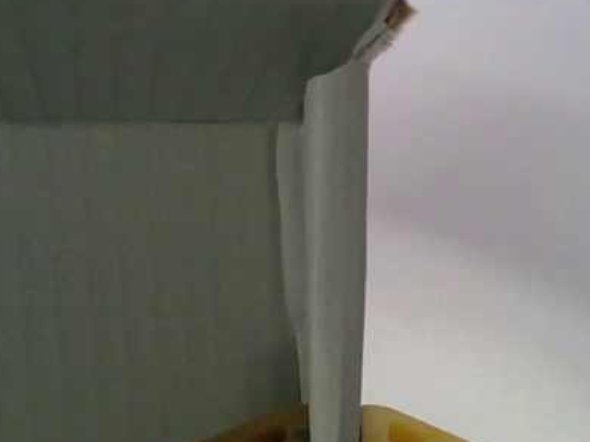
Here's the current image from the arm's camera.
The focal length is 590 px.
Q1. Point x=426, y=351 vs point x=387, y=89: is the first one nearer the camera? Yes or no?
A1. Yes.

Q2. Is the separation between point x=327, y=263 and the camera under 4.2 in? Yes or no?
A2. Yes.

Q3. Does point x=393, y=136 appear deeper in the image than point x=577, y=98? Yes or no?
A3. Yes.

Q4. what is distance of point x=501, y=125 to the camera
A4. 14.0 in.

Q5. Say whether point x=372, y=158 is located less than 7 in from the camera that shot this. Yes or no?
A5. No.

